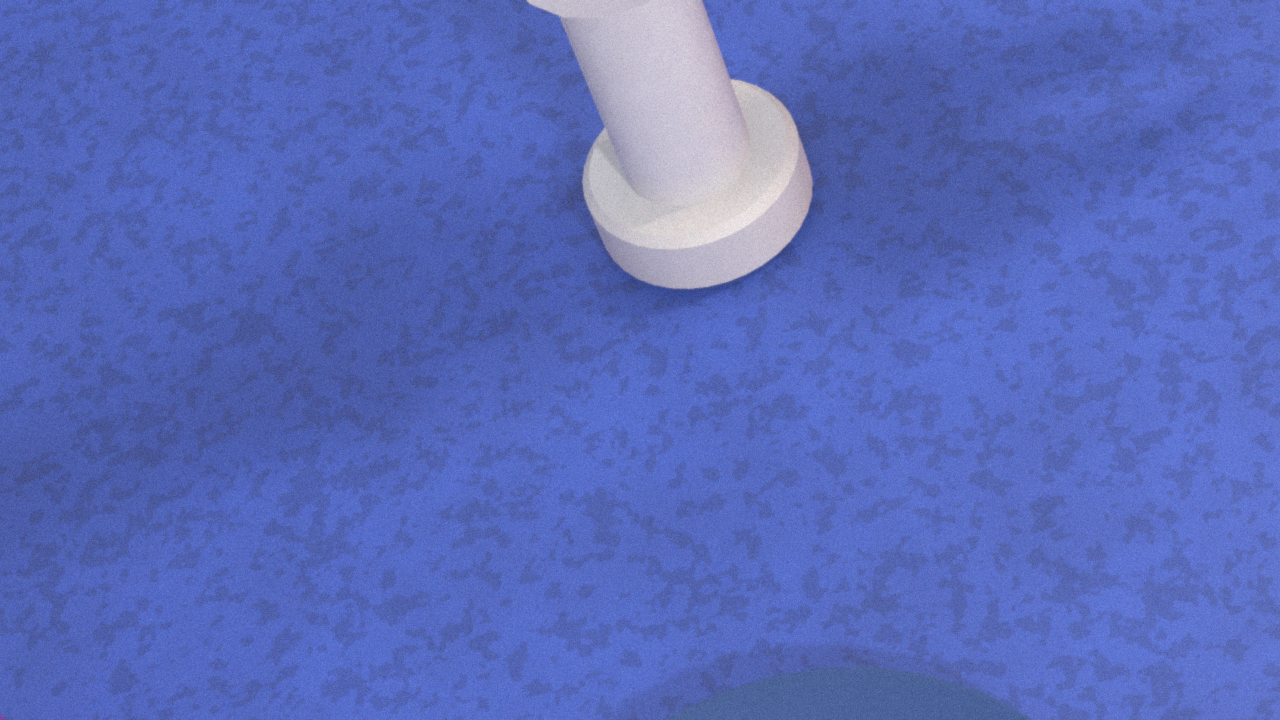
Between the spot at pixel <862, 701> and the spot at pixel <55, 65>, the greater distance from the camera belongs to the spot at pixel <55, 65>.
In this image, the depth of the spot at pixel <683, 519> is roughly 4.0 feet.
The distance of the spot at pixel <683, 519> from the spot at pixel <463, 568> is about 0.3 feet.
